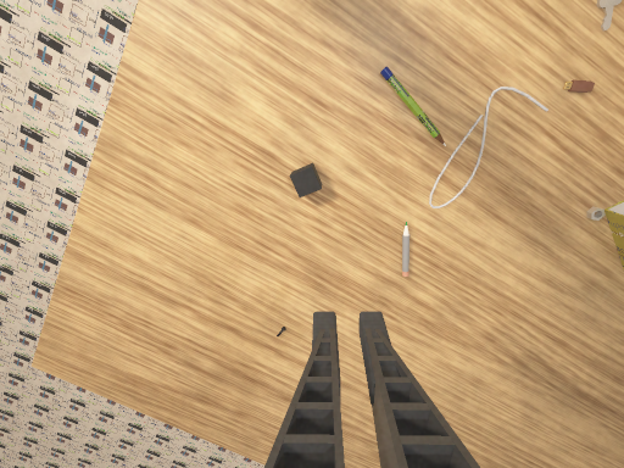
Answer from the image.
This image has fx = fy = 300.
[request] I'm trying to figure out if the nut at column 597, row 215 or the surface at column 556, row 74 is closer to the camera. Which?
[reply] surface at column 556, row 74
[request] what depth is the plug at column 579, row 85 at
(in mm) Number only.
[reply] 346
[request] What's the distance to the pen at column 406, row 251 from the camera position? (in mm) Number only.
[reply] 432
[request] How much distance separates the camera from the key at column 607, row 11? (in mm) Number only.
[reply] 321
